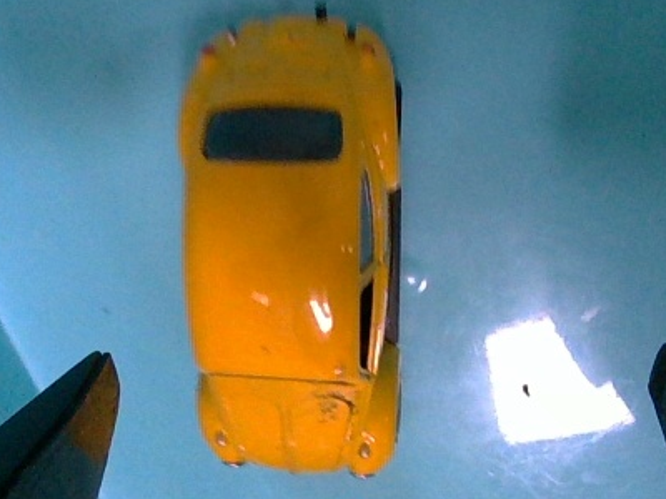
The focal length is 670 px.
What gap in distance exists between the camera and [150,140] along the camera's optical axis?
15.7 centimetres

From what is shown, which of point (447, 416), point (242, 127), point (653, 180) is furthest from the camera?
point (447, 416)

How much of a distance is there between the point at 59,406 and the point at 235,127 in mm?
58

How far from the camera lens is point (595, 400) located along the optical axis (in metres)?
0.16

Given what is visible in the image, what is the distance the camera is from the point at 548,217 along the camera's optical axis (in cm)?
15.1

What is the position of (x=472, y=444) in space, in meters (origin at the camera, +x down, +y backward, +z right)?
(0.050, -0.172, 0.035)

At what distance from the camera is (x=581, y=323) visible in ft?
0.52

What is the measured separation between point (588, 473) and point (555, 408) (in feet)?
0.07

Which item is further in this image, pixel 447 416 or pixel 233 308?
pixel 447 416

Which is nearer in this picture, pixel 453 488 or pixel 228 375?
pixel 228 375

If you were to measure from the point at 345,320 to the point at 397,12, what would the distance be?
67 millimetres

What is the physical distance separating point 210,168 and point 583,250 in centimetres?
8.7

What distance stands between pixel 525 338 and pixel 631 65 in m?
0.07

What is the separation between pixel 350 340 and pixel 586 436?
0.08 meters

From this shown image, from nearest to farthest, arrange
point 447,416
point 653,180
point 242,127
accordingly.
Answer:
1. point 242,127
2. point 653,180
3. point 447,416

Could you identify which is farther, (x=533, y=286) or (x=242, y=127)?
(x=533, y=286)

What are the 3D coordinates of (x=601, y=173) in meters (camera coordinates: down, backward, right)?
(-0.017, -0.147, 0.059)

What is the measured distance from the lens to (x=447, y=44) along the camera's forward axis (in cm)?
14.1

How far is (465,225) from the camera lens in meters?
0.15

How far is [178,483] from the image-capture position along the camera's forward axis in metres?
0.19

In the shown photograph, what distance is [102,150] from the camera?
160 mm

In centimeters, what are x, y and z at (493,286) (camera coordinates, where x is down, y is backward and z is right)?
(0.9, -15.8, 3.8)

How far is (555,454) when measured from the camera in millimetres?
170
